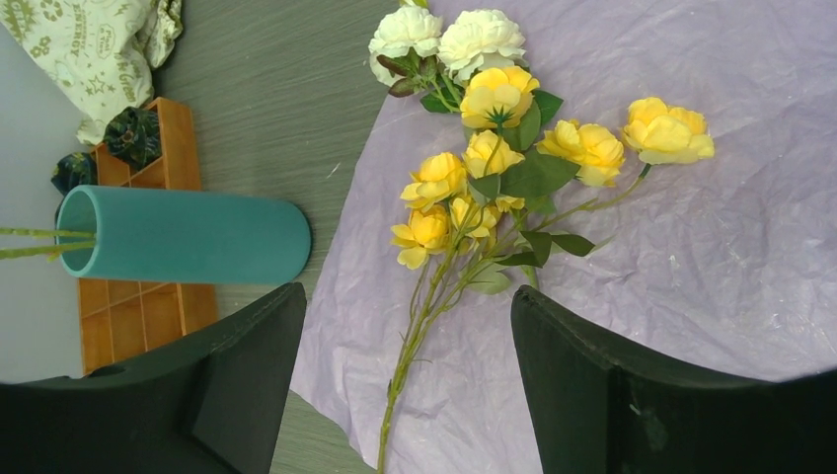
Would the test x < width / 2 evaluate to true for the teal vase near 176,236?
A. yes B. no
Answer: A.
If the camera image were accidentally flipped horizontally once, which side of the gripper would the teal vase near 176,236 be on, right or left?
A. right B. left
Answer: A.
